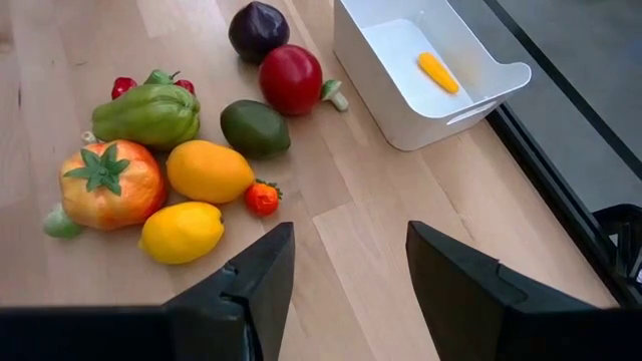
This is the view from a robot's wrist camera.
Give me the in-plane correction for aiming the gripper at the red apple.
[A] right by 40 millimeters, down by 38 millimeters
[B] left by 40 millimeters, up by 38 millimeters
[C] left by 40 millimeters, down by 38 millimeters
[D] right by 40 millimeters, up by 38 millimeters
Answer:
B
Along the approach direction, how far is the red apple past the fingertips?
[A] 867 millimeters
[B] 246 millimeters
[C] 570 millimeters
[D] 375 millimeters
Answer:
B
